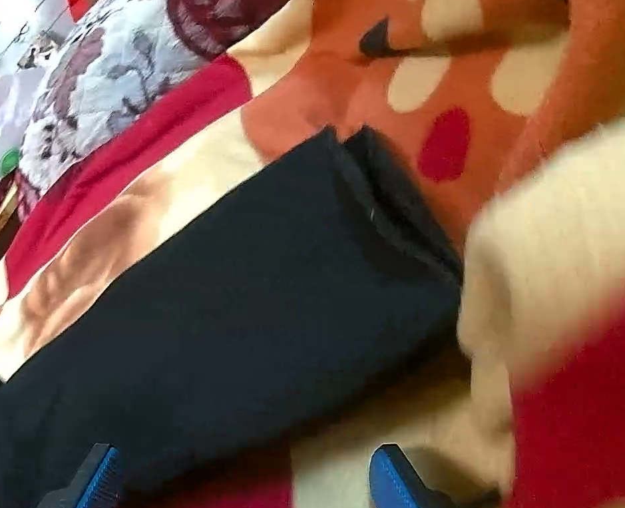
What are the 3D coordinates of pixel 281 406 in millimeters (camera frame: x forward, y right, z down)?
(109, -8, 42)

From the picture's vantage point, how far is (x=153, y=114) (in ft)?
1.077

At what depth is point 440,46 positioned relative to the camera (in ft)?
0.461

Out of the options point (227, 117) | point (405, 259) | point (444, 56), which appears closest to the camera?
point (405, 259)

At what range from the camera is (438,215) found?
5.86 inches

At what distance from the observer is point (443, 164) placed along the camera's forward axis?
0.488 ft

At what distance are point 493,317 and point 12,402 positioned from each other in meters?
0.249

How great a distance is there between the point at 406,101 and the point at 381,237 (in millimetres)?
83

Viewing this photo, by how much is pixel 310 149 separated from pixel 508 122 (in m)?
0.079

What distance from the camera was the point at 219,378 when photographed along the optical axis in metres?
0.127

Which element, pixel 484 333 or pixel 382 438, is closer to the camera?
pixel 484 333

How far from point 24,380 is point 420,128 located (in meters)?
0.245

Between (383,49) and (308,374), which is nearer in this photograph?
(308,374)

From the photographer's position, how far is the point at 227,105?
295 millimetres

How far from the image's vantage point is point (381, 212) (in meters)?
0.114

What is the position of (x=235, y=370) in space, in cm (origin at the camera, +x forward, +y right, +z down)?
(12.5, -2.4, 3.7)

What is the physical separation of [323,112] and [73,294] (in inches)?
7.79

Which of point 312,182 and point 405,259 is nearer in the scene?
point 405,259

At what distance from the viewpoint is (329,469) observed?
0.382 ft

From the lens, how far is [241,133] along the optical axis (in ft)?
0.738

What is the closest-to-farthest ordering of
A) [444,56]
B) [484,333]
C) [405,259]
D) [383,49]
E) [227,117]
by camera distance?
[484,333], [405,259], [444,56], [383,49], [227,117]

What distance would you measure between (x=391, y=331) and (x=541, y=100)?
0.086 meters

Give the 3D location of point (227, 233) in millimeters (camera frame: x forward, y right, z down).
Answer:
(164, -34, -9)
